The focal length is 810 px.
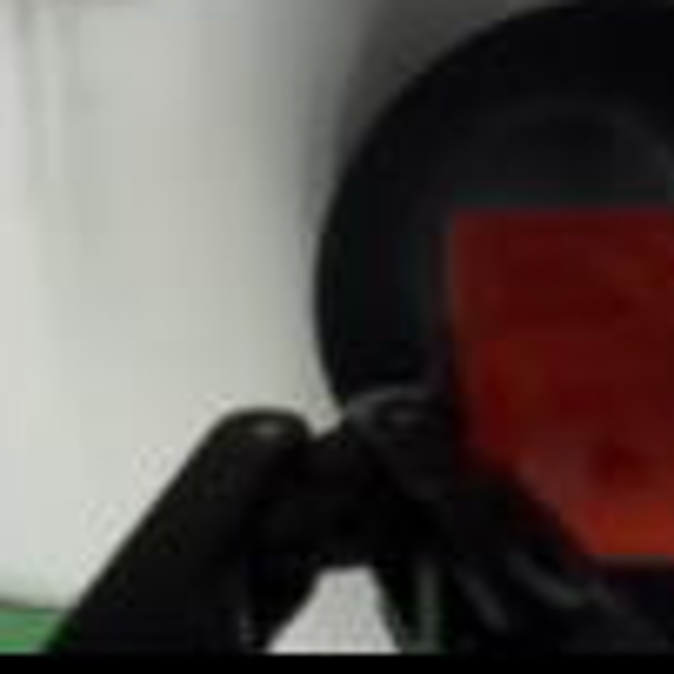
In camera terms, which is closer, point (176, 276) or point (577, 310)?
point (577, 310)

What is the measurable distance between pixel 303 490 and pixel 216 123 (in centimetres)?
19.8

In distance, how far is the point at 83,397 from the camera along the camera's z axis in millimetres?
322

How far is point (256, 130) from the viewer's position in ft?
0.926

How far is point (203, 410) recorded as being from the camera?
1.054ft

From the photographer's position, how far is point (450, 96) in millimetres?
238

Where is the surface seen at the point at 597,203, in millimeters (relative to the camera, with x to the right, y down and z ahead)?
(94, -48, 279)

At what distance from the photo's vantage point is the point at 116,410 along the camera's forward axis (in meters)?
0.323

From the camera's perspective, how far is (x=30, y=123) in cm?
28.7

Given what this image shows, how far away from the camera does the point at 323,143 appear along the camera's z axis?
28.2 cm

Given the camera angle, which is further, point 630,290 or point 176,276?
point 176,276

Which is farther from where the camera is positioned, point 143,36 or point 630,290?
point 143,36

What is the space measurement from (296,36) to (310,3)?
0.47 inches

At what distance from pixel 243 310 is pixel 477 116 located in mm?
112

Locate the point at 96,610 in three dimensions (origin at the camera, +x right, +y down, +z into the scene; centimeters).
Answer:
(-2.3, 2.6, 8.7)

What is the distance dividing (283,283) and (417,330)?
0.175 feet

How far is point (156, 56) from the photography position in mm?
276
